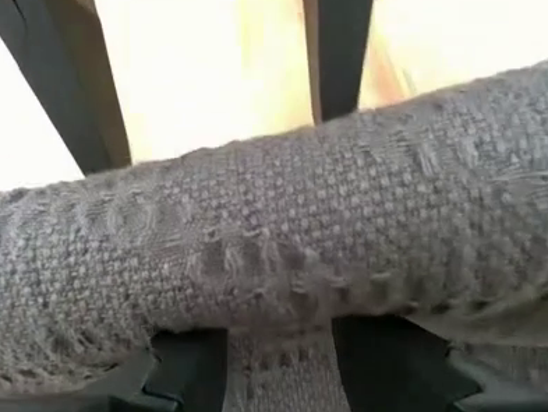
**Question:** Is the cloth located at column 472, row 210 sitting left or right of the fingertips?
**Answer:** Right

